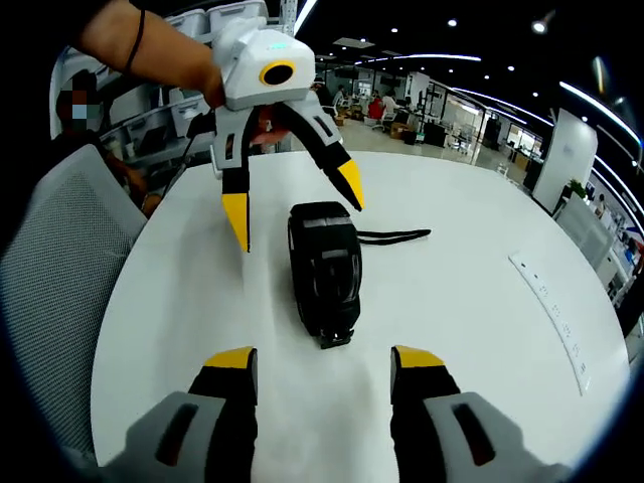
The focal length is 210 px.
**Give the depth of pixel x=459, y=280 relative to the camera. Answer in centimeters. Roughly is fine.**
~21 cm

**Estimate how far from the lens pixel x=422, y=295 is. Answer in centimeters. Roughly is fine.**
~20 cm

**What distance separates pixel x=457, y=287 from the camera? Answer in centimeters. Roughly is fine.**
~21 cm

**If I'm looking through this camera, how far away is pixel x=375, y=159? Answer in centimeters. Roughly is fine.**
~50 cm

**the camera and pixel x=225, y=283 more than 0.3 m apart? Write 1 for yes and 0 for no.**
0

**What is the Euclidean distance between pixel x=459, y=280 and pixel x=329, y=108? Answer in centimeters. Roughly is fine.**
~433 cm

